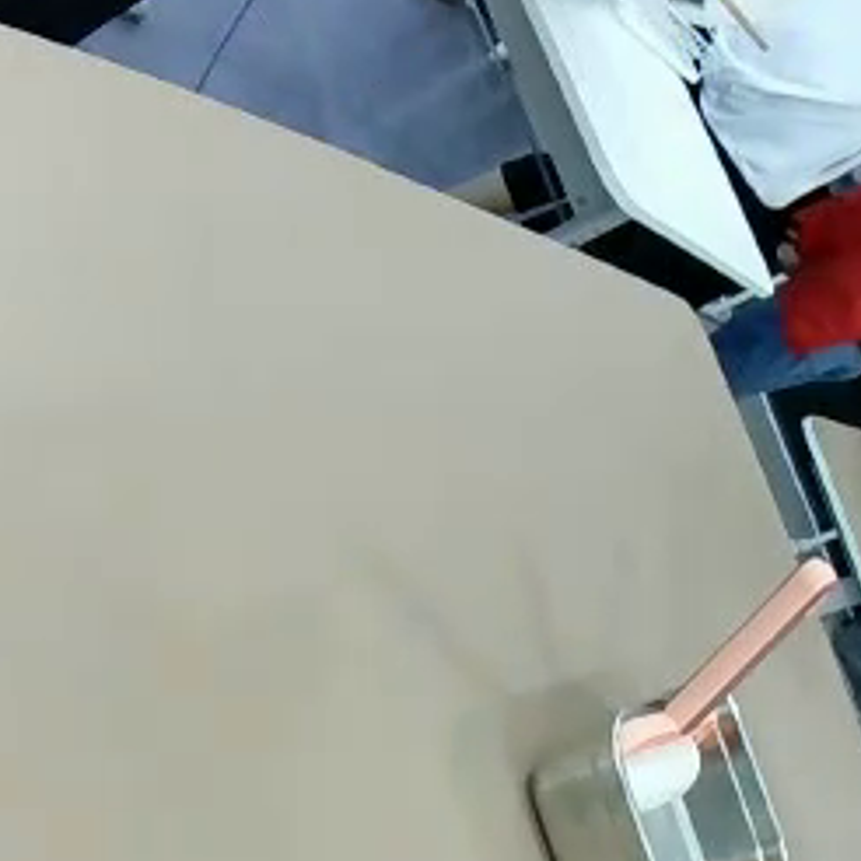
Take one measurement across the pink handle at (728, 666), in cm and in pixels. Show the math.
True span ≈ 11.0 cm
Endpoints: (673, 725), (828, 564)
Span in the image = √((828 - 673)² + (725 - 564)²) = 223 px
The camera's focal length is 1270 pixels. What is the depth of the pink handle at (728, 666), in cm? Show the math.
Depth = focal length · true span / span in the image = 1270 · 11.0 / 223 = 62.6 cm
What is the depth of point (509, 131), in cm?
326.5
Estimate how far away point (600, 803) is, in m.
0.578
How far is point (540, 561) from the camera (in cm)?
70.7
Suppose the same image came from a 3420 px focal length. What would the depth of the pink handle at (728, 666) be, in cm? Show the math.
Depth = focal length · true span / span in the image = 3420 · 11.0 / 223 = 168.7 cm
